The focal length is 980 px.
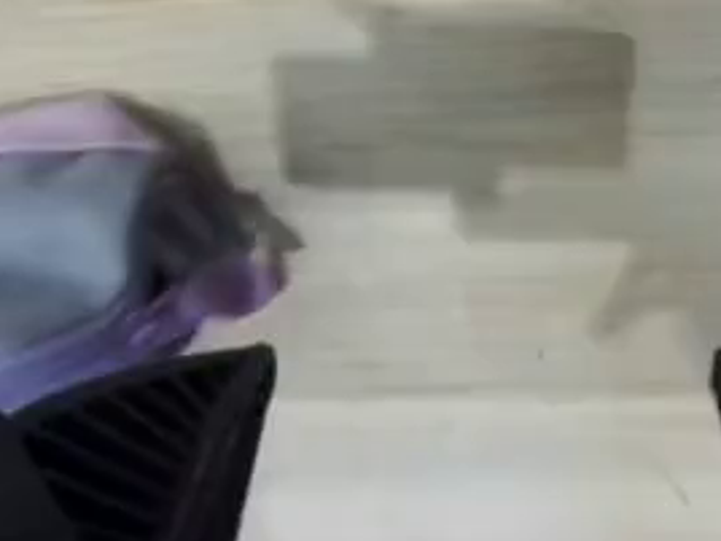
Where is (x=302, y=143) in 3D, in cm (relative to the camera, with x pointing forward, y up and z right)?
(29.4, 3.7, -1.6)

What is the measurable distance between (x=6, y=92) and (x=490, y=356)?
6.54 inches

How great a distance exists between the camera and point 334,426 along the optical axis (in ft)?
1.135

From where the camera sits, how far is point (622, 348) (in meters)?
0.312

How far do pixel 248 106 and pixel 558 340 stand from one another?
0.397 feet

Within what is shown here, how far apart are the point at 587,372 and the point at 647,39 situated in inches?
4.44

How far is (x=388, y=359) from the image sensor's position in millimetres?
328

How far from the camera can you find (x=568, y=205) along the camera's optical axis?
0.951 feet

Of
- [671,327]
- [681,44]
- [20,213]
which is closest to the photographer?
[681,44]

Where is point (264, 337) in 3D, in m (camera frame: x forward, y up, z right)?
(0.331, -0.022, -0.031)

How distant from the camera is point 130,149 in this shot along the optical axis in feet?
0.979

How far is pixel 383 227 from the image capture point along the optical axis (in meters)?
0.304

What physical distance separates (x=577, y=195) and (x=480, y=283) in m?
0.043

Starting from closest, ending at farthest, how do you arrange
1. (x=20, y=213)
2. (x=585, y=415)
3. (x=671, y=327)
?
1. (x=20, y=213)
2. (x=671, y=327)
3. (x=585, y=415)

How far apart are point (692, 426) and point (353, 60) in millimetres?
166

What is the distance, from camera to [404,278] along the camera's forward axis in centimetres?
31.2

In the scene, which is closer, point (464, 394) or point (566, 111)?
point (566, 111)

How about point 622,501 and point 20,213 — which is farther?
point 622,501

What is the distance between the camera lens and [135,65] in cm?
29.0

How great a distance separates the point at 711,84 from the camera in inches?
10.41

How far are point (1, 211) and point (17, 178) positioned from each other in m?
0.013

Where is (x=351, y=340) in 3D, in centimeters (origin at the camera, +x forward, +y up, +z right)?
(32.7, -2.3, -0.3)
